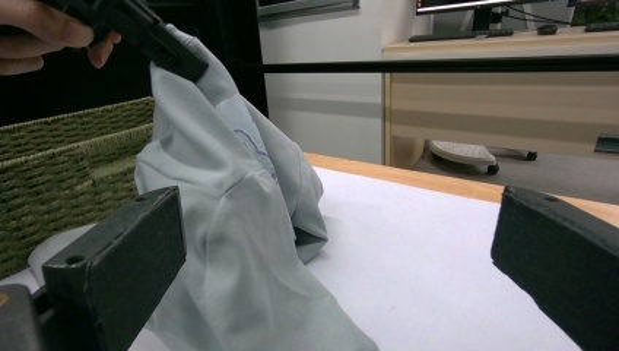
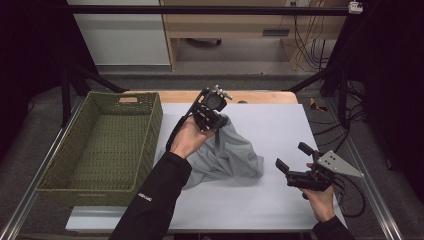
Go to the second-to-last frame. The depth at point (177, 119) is 0.206 metres.
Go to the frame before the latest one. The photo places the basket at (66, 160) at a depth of 0.373 metres.
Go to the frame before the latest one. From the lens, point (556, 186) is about 1.577 metres away.
